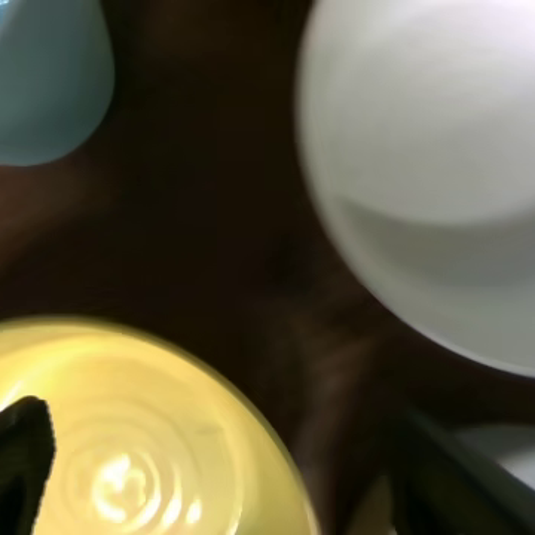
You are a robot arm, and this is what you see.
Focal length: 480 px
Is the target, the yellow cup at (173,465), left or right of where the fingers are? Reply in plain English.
The yellow cup at (173,465) lies to the gripper's left.
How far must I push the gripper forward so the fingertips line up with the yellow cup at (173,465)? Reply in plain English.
The gripper's remaining advance to be level with the yellow cup at (173,465) is 4.3cm.
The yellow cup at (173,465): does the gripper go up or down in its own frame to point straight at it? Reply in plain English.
In the gripper's frame, the vertical direction toward the yellow cup at (173,465) is down.
